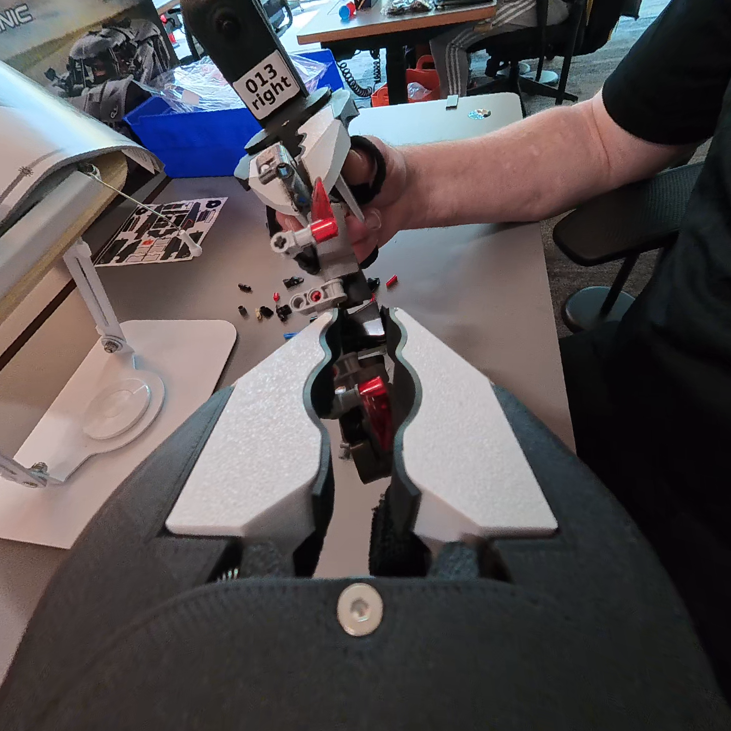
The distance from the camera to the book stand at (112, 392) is 13.8 inches.
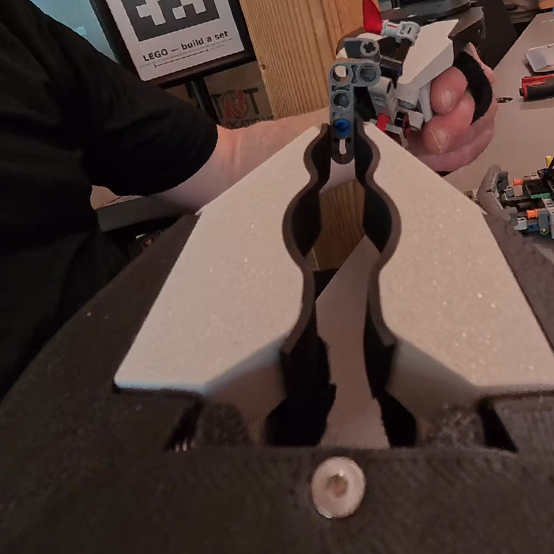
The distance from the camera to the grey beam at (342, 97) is 5.1 inches.
